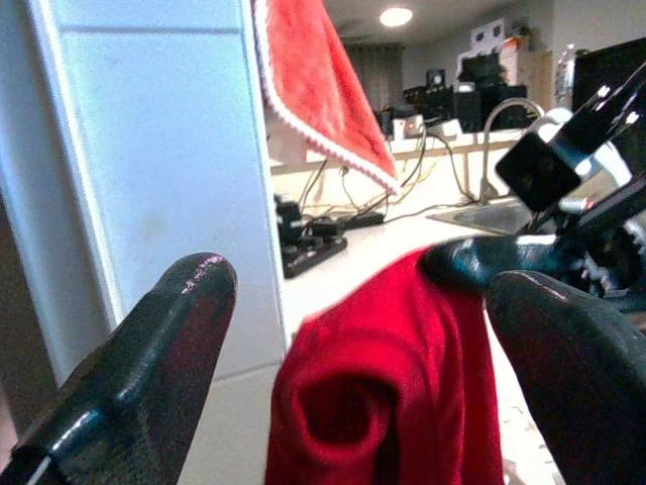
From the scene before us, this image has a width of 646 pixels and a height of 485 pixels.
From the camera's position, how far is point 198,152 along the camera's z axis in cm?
31.9

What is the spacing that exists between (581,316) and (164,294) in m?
0.077

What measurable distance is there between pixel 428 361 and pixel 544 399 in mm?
62

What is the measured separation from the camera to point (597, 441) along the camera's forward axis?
66 mm

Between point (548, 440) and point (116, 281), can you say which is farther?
point (116, 281)

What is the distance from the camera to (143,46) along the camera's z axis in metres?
0.292

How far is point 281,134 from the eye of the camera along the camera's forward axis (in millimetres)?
434

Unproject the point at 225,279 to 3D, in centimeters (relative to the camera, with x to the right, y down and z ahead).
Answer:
(-2.4, 0.9, 9.7)

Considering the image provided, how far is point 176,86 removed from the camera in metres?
0.305

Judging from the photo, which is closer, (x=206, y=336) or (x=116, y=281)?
(x=206, y=336)

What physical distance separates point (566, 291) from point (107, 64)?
0.314m

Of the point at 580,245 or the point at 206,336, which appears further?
the point at 580,245

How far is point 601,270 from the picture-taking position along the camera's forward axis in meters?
0.185

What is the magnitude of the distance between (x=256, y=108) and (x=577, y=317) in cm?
31.1

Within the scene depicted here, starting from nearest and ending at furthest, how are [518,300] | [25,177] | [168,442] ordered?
[168,442] → [518,300] → [25,177]

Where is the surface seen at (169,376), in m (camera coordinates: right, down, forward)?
(-0.025, 0.021, 0.065)

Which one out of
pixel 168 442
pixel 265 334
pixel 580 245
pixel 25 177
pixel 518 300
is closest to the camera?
pixel 168 442

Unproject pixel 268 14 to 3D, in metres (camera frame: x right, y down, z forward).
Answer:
(-0.052, -0.204, 0.364)

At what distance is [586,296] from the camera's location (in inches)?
3.14

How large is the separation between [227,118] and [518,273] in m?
0.282

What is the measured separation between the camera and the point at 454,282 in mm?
165

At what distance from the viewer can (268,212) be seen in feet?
1.164

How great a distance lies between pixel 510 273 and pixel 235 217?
270 millimetres
